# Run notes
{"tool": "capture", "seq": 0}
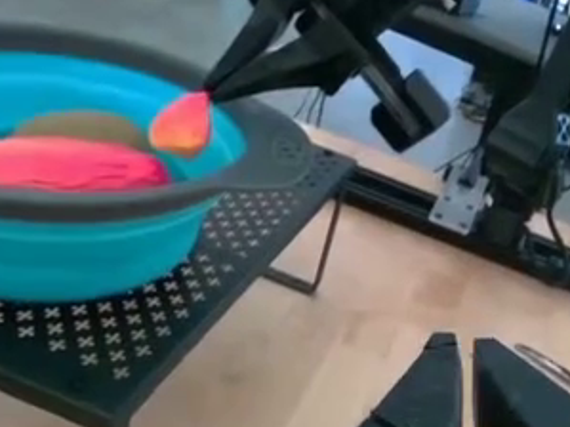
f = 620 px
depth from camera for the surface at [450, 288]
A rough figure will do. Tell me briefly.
Looks like 62 centimeters.
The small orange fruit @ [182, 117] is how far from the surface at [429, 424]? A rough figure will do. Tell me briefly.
About 29 centimeters.
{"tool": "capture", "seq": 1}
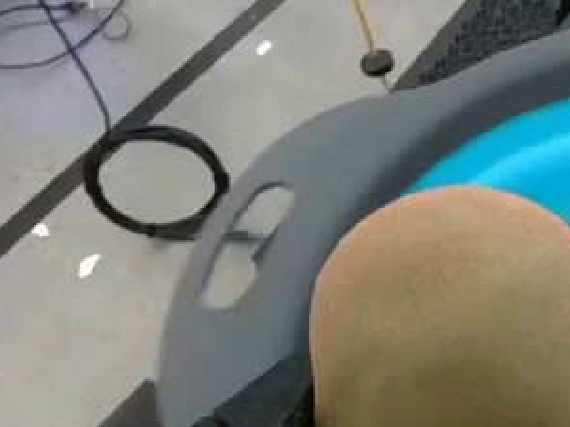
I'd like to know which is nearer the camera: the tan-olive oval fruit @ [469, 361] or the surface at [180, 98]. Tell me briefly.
That would be the tan-olive oval fruit @ [469, 361].
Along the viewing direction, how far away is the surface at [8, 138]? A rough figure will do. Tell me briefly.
About 179 centimeters from the camera.
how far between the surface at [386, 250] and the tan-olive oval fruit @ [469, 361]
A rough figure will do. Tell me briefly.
About 2 centimeters.
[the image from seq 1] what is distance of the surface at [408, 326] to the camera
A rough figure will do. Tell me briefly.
About 8 centimeters from the camera.
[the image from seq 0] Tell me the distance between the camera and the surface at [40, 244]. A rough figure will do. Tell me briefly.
The surface at [40, 244] sits about 26 centimeters away.
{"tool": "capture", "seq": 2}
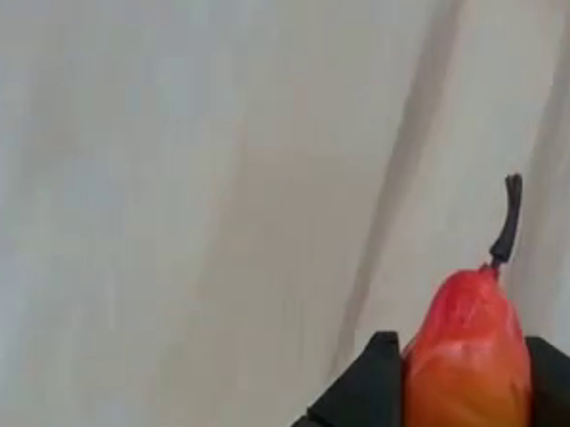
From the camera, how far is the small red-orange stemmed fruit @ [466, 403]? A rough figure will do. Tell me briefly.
Roughly 8 centimeters from the viewpoint.
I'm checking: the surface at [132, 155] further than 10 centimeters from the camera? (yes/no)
Yes
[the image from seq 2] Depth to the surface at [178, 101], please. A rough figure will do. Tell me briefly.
About 20 centimeters.
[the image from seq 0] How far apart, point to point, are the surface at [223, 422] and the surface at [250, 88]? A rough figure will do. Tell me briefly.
Roughly 23 centimeters.
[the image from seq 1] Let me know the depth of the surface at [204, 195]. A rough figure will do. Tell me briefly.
148 centimeters or so.
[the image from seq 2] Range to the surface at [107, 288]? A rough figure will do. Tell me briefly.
Its depth is about 20 centimeters.
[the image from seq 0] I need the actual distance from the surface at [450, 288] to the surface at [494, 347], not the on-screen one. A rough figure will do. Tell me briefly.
I get 55 centimeters.
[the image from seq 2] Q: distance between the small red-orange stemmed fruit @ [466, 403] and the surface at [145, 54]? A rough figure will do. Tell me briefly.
Estimated: 16 centimeters.
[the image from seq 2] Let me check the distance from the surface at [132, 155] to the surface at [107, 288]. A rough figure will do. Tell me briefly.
I get 4 centimeters.
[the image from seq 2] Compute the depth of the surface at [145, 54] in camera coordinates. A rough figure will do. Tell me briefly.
Roughly 20 centimeters.
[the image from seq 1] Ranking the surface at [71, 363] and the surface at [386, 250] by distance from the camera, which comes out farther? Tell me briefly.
It would be the surface at [71, 363].
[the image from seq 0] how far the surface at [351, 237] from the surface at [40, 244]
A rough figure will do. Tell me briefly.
~45 centimeters
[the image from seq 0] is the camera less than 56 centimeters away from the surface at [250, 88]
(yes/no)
Yes
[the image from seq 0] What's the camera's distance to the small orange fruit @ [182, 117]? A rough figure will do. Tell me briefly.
34 centimeters.
